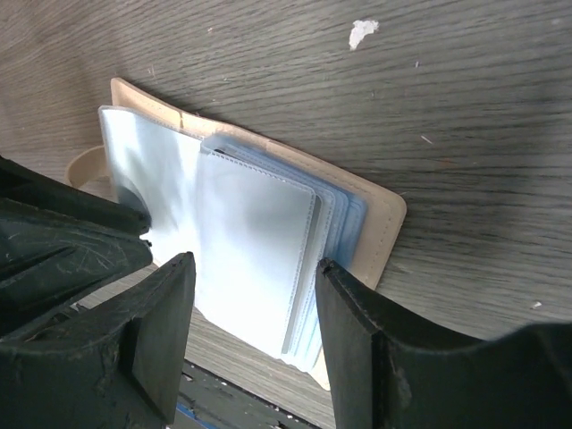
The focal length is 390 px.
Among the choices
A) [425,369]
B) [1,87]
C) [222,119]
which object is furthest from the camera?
[1,87]

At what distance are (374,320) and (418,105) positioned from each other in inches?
2.58

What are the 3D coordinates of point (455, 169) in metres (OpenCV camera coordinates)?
(0.049, -0.013, 0.117)

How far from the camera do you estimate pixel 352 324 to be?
0.091 meters

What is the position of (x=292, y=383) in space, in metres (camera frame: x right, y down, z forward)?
(0.003, 0.092, 0.210)

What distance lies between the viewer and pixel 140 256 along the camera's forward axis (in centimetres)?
18.1

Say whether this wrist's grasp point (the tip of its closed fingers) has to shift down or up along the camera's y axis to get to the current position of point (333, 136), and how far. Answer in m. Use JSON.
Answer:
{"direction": "up", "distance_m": 0.047}

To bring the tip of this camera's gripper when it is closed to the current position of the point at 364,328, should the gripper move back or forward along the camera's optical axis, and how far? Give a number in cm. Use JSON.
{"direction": "back", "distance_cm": 6.7}

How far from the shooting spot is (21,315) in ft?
0.536

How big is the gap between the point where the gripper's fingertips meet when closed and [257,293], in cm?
3.1

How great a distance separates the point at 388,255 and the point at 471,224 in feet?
0.099

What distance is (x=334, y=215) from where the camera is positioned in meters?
0.139

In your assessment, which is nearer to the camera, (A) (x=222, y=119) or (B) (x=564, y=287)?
(B) (x=564, y=287)

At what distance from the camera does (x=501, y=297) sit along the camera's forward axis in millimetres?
123

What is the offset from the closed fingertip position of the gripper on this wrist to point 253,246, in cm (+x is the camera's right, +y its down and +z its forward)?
(-0.2, -0.6, 1.7)

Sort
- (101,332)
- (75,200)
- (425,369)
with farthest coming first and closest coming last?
(75,200)
(101,332)
(425,369)

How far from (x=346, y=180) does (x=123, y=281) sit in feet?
0.746

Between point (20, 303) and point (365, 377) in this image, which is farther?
point (20, 303)

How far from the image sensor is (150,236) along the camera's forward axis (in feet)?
0.695

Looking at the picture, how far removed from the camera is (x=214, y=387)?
26.8cm

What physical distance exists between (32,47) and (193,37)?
0.490 ft

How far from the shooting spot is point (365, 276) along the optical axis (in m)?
0.148

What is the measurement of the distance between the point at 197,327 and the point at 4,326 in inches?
4.46

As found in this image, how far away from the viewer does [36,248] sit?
160mm

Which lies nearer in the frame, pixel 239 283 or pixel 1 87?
pixel 239 283

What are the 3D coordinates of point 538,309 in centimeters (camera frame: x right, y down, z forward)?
(7.5, 2.8, 11.8)
